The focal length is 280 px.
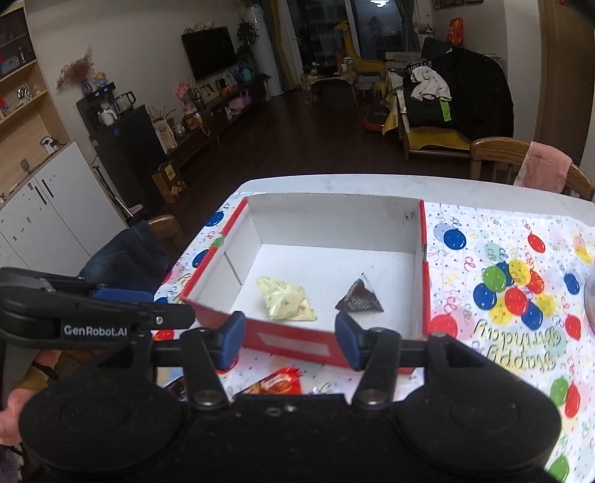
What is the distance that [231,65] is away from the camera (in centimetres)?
346.5

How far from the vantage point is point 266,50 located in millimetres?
3667

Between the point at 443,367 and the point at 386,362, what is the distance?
0.018 m

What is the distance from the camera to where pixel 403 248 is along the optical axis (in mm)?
424

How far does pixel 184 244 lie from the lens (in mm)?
727

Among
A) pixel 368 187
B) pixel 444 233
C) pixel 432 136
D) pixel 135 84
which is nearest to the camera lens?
pixel 444 233

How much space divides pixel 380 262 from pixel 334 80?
3.446m

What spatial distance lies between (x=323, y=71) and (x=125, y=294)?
3.541 metres

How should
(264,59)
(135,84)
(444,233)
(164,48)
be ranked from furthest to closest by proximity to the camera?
(264,59) → (164,48) → (135,84) → (444,233)

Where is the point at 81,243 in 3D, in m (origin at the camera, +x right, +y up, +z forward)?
(-1.507, 0.069, 1.559)

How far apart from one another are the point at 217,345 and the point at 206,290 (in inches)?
11.10

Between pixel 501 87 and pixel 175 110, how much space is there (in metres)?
3.185

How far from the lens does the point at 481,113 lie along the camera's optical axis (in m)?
1.353

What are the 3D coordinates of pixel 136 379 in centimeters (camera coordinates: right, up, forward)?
(-3.9, -3.1, 5.6)

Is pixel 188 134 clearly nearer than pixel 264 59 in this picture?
Yes

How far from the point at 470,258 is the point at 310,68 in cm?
368.6

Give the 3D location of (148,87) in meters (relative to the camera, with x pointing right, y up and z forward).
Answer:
(-1.523, 1.755, 2.252)

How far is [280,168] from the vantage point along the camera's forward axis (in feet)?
7.366

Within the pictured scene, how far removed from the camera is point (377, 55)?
139.63 inches

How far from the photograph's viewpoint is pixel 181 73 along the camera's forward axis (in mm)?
2651

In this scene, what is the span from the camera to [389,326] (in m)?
0.349

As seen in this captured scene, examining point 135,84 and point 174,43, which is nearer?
point 135,84

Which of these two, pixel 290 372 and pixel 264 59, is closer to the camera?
pixel 290 372
